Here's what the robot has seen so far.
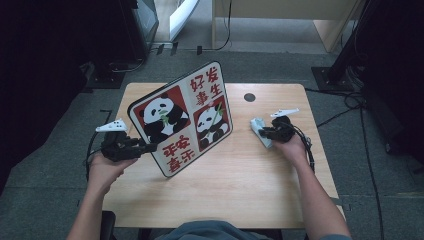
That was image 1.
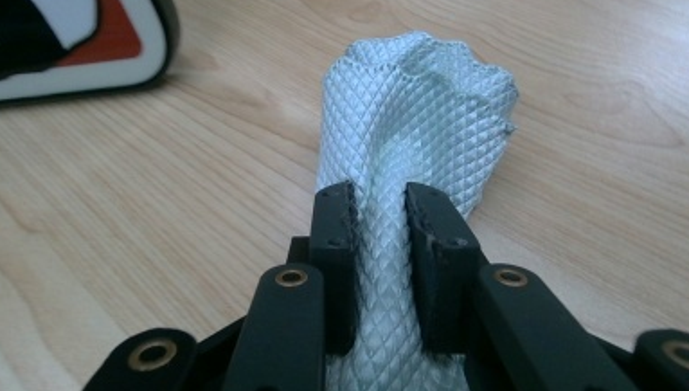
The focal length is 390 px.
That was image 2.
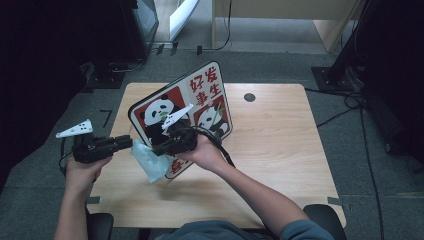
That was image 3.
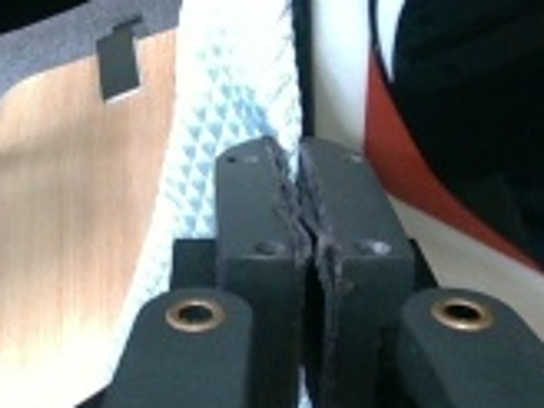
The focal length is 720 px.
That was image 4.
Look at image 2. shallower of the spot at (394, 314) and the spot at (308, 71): The spot at (394, 314).
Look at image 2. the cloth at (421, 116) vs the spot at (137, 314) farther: The spot at (137, 314).
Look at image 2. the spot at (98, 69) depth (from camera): 0.16 m.
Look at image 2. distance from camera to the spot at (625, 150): 0.12 m.
